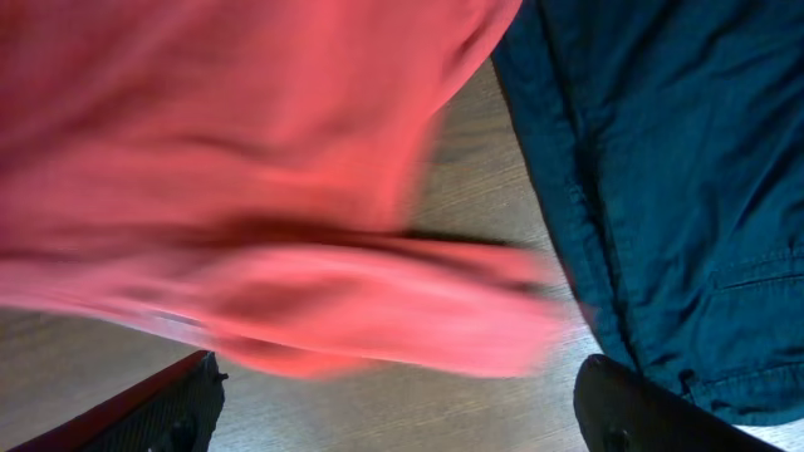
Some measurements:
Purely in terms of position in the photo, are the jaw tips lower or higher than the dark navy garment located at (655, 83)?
Lower

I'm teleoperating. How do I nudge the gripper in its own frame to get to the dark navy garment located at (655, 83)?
Right: 0.154 meters, up: 0.048 meters and forward: 0.187 meters

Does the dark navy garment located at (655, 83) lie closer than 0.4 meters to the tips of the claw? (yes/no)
Yes

